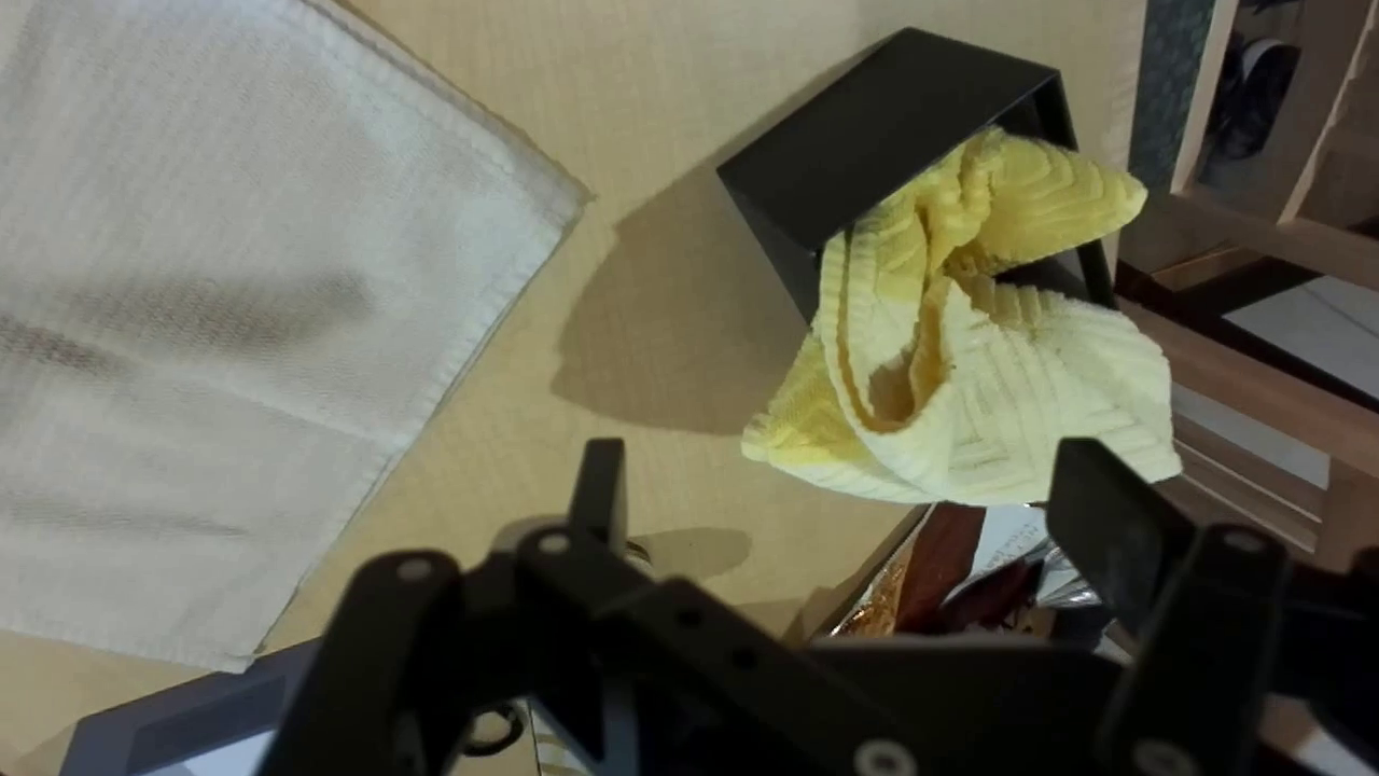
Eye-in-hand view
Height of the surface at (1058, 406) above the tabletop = 158 millimetres
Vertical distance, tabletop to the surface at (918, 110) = 73 millimetres
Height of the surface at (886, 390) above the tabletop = 148 millimetres
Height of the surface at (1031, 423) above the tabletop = 162 millimetres
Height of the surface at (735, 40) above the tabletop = 0 millimetres
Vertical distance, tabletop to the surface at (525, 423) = 0 millimetres
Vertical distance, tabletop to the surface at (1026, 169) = 114 millimetres
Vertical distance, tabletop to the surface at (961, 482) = 176 millimetres
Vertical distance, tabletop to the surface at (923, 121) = 84 millimetres
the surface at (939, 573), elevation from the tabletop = 42 millimetres
